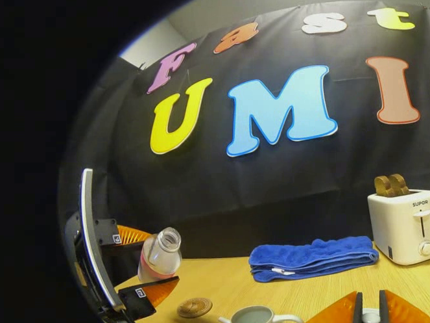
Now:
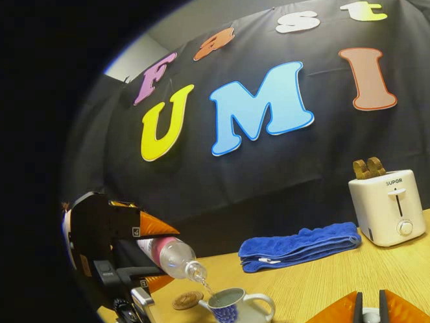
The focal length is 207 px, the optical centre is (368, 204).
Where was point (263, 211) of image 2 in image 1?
[276, 218]
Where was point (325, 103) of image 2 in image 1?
[349, 112]
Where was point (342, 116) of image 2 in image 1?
[365, 127]
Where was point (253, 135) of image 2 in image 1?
[272, 139]
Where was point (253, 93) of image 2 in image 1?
[275, 95]
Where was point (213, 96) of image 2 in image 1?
[232, 93]
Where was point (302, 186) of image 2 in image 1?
[319, 196]
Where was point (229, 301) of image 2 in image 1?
[255, 320]
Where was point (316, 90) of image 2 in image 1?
[341, 98]
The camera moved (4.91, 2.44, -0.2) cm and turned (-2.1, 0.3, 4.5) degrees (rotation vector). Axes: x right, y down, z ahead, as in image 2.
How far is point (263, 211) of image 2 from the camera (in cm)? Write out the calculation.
Same point in image 1: (276, 218)
Lens distortion: too large to triangulate
Depth ~ 59.4 cm
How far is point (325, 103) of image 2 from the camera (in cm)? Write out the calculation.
Same point in image 1: (349, 112)
Lens distortion: too large to triangulate
Depth ~ 58.8 cm
